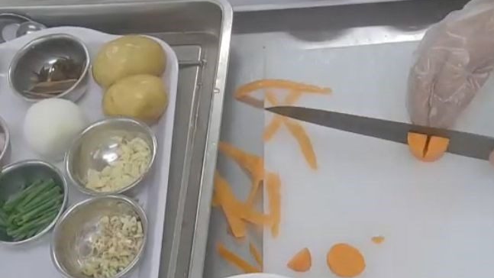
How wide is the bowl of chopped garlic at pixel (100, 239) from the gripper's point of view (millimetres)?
Best guess: 95 mm.
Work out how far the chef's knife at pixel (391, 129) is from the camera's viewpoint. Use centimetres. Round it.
Approximately 92 cm.
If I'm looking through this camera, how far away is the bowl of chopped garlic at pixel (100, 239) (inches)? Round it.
The camera is 36 in from the bowl of chopped garlic at pixel (100, 239).
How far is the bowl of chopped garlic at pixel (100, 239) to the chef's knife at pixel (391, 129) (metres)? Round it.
I get 0.29 m.
